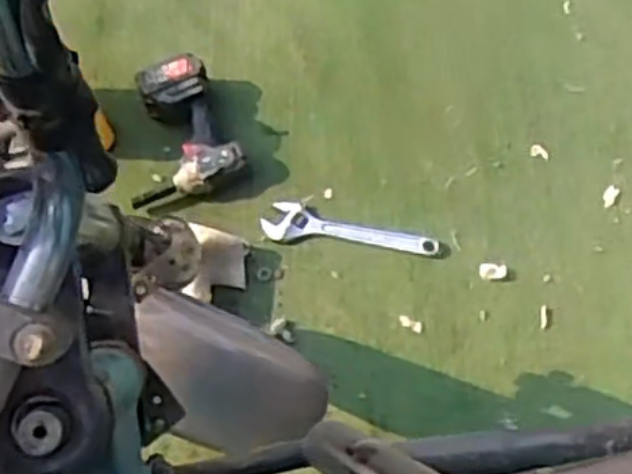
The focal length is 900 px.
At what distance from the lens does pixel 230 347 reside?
888mm

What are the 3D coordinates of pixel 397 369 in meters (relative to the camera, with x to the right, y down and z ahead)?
(0.129, 0.210, 1.426)

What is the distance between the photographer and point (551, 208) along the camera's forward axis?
1.55m

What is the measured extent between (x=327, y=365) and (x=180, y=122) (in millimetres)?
537

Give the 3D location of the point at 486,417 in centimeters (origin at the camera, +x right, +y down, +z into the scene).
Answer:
(26.3, 27.9, 138.4)

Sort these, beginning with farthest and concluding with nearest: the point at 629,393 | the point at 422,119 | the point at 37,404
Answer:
the point at 422,119, the point at 629,393, the point at 37,404

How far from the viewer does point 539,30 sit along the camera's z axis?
1797mm

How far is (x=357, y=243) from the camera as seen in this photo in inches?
59.52

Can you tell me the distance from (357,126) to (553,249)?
0.41 m

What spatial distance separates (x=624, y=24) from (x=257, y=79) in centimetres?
73.2

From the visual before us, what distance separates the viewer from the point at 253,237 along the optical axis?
153.4 centimetres

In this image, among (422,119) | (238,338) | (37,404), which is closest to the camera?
(37,404)

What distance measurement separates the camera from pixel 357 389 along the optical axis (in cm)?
141.3

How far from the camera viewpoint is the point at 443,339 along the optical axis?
1437mm

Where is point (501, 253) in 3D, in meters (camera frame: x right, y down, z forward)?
(0.312, 0.027, 1.508)

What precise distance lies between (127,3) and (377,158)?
0.65 m

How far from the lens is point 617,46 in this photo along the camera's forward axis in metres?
1.74

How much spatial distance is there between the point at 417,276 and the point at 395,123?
298 mm

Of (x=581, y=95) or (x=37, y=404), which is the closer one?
(x=37, y=404)

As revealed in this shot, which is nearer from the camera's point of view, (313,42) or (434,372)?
(434,372)

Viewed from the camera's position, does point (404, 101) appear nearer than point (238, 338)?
No

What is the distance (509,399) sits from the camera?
138.7 centimetres

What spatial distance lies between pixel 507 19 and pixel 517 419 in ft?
2.76
